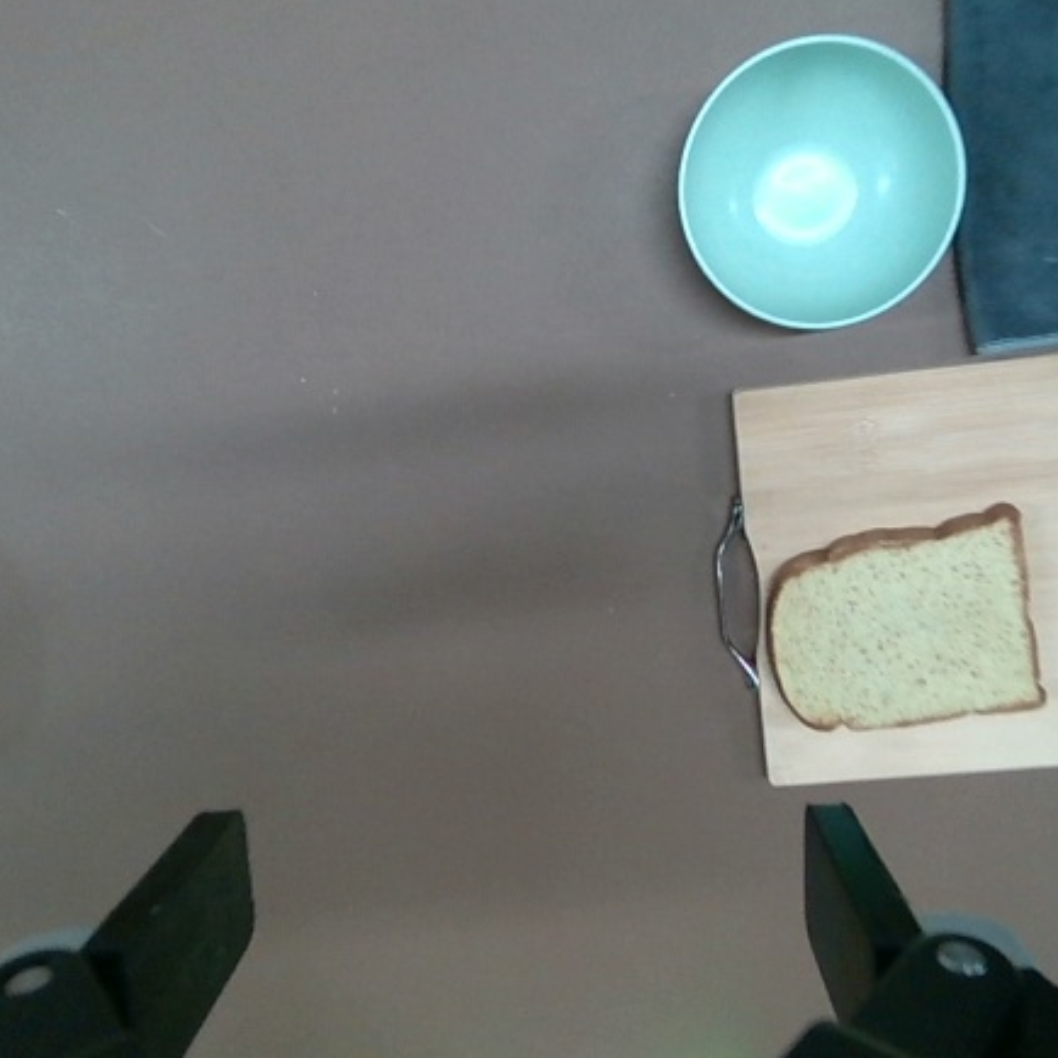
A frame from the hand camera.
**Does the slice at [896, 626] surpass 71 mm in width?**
yes

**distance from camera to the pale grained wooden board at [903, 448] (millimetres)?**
508 mm

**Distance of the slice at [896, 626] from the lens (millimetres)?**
524 mm

